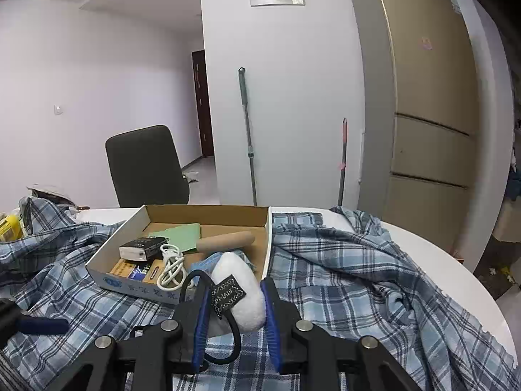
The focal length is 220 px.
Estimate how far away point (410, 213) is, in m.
0.755
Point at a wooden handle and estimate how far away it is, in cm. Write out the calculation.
Position in the image: (227, 240)
Endpoints: (196, 248), (254, 236)
Size in pixels = √((254 - 196)² + (248 - 236)²) = 59 px
True size ≈ 7.9 cm
Distance = focal length · true size / size in pixels = 220 · 7.9 / 59 = 29.5 cm
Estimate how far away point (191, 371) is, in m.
0.065
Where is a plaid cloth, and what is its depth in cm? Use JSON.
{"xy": [359, 292], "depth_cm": 22.9}
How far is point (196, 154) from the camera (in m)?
3.944
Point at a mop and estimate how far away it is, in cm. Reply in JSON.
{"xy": [248, 130], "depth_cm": 125.4}
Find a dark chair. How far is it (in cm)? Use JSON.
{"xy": [148, 166], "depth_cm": 103.6}
